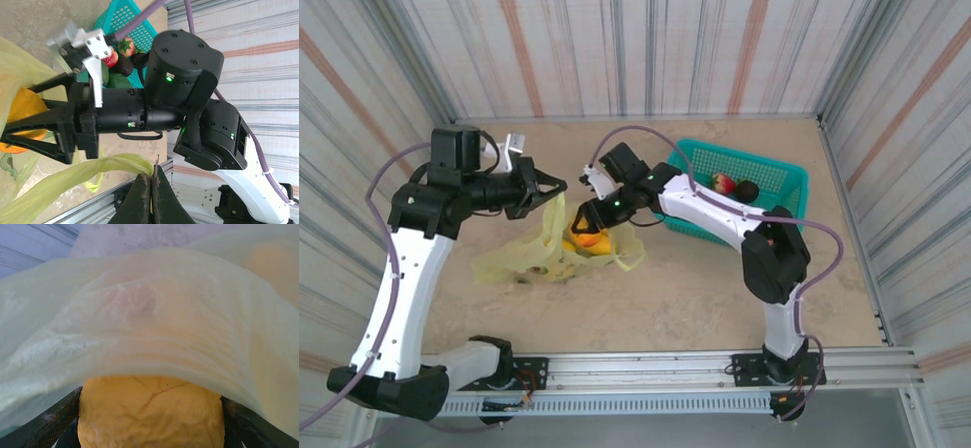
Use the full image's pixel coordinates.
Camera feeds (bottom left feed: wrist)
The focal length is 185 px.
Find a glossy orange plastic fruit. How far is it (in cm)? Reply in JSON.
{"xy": [149, 413], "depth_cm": 7.3}
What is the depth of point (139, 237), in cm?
31.0
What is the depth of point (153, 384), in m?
0.082
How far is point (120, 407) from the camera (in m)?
0.075
